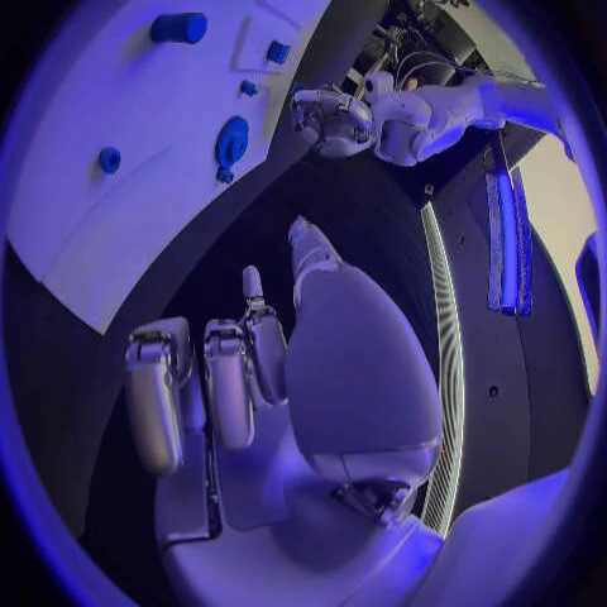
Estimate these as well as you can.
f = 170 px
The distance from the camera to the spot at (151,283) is 0.6 ft.
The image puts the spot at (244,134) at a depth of 0.6 ft.
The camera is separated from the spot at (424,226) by 6.3 ft.
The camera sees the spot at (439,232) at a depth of 5.4 ft.
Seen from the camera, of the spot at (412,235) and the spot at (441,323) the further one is the spot at (412,235).
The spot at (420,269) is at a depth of 4.8 ft.
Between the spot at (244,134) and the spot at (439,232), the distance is 8.0 ft.
